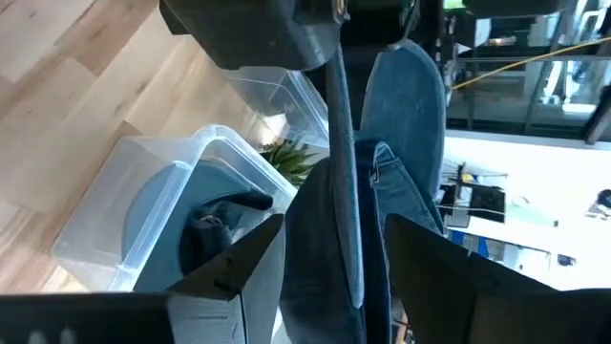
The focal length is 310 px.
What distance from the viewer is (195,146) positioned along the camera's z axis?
25.5cm

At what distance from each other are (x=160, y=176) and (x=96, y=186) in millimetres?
125

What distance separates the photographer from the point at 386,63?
19.1cm

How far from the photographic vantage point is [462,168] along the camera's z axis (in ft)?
12.167

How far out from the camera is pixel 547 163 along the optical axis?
4.799m

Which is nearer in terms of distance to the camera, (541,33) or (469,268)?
(469,268)

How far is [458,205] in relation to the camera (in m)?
3.467

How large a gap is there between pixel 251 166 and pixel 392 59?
0.617ft

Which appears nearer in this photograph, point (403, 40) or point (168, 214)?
point (403, 40)

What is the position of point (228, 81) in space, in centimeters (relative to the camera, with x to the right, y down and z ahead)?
(-12.5, -13.6, 46.4)

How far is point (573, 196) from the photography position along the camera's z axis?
4816 mm

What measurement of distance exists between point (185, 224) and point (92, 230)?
99mm

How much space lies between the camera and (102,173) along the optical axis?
33.0 centimetres

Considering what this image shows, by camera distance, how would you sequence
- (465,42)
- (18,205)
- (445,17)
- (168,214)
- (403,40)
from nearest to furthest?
(403,40) → (168,214) → (18,205) → (445,17) → (465,42)

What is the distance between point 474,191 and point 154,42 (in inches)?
148.77

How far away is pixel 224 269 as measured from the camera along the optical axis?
65 millimetres

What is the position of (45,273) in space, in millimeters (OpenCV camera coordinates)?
(-261, 100, 298)
